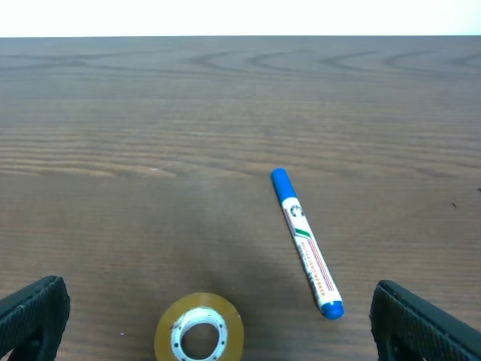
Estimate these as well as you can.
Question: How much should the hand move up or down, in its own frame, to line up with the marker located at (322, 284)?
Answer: down by 0.094 meters

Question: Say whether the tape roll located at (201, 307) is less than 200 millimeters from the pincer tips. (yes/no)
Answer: yes

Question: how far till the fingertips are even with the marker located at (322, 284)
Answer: 0.104 meters

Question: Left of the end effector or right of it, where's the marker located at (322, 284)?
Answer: right

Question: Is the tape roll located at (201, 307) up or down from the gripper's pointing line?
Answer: down

